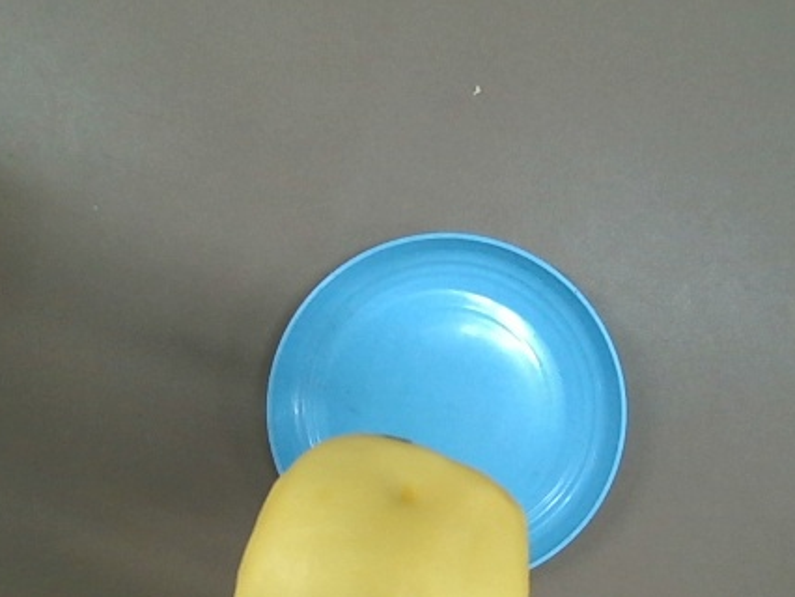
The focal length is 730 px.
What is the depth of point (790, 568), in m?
0.393
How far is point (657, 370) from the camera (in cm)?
38.8
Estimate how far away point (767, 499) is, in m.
0.391
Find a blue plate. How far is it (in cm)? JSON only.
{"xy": [450, 342], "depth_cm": 39.0}
